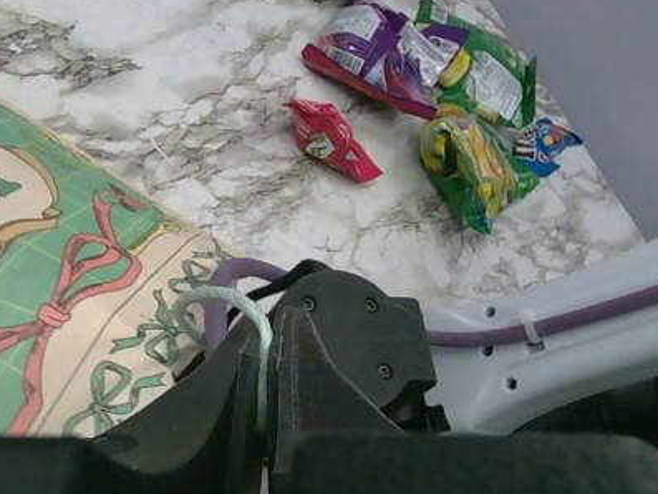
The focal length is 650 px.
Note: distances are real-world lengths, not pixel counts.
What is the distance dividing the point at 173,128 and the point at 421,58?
267 millimetres

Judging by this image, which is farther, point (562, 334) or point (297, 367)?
point (562, 334)

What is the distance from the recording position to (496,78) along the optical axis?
28.31 inches

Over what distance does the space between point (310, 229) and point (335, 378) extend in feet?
1.358

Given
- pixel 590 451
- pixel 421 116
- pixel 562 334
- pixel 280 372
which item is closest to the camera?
pixel 590 451

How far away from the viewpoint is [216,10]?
57.0cm

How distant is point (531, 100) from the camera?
72.5cm

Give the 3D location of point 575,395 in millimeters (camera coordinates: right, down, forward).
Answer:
(106, 64, 284)

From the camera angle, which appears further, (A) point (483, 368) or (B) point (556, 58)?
(B) point (556, 58)

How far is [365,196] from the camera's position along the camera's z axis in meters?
0.562

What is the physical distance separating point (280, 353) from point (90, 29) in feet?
1.469

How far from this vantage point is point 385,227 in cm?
55.8

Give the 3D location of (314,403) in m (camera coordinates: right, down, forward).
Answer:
(-0.002, 0.021, 0.089)

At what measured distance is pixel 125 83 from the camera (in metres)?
0.478

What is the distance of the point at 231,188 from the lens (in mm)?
488

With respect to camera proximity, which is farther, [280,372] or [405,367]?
[405,367]

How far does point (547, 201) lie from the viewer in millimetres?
717

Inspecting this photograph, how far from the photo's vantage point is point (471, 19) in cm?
82.0

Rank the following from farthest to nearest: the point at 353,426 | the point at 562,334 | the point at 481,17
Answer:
the point at 481,17 > the point at 562,334 > the point at 353,426

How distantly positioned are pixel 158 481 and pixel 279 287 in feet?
0.710

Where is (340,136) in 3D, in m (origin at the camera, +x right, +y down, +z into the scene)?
(0.009, -0.089, 0.527)

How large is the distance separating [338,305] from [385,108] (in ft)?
1.381

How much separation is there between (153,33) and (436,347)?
357mm
